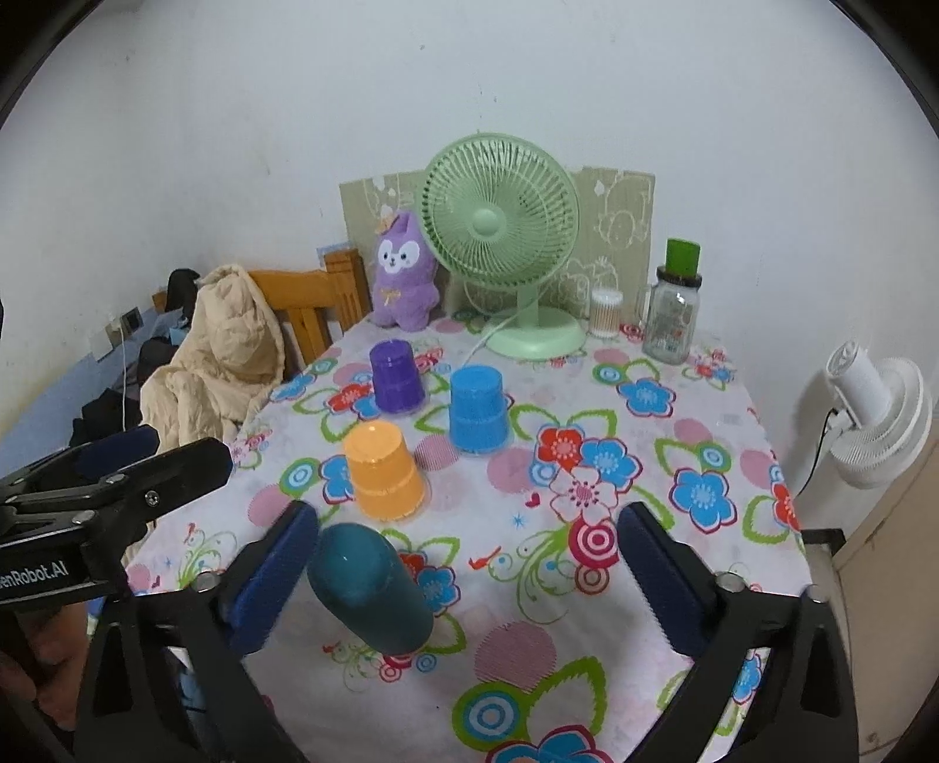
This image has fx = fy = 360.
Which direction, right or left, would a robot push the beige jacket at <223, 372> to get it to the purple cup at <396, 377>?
right
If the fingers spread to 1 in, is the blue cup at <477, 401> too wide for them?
yes
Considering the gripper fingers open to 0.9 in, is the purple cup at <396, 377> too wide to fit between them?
yes
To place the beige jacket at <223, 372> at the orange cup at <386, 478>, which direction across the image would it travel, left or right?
right
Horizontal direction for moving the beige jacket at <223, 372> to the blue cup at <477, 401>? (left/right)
right
